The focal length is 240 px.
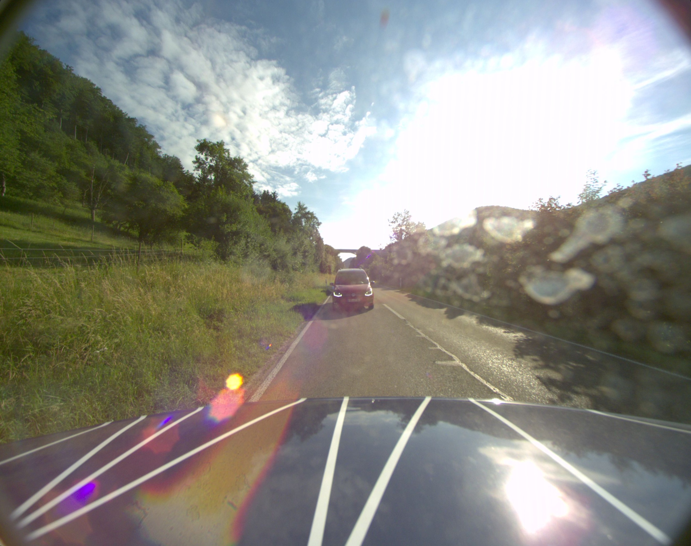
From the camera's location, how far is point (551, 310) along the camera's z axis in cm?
1058

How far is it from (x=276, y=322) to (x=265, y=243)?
11.1 meters

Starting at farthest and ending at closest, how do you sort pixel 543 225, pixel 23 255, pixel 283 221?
pixel 283 221 → pixel 23 255 → pixel 543 225

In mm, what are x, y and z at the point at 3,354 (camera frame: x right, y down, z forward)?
(-4659, 1070, 3293)

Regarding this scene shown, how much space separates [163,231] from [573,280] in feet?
124

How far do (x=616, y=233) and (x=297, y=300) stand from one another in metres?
12.9

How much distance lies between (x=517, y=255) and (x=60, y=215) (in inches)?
1694

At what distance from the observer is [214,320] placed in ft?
22.3

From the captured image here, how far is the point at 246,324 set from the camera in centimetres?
732

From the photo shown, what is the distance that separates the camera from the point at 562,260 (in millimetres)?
8105

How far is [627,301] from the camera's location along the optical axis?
25.5 feet

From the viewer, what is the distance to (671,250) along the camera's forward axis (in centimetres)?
529

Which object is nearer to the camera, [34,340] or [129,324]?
[34,340]

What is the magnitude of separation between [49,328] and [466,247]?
18943 mm

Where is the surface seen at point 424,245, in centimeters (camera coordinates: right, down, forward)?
(1185, -451, 3688)

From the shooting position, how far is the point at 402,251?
43.8 meters

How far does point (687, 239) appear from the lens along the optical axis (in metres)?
5.23

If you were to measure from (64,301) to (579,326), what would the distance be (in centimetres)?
1550

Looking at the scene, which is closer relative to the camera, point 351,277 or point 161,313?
point 161,313

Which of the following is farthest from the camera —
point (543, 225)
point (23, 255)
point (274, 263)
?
point (274, 263)

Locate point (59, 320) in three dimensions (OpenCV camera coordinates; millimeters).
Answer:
(-4887, 768, 4127)

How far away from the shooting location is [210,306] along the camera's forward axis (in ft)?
23.2

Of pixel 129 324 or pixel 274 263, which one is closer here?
pixel 129 324
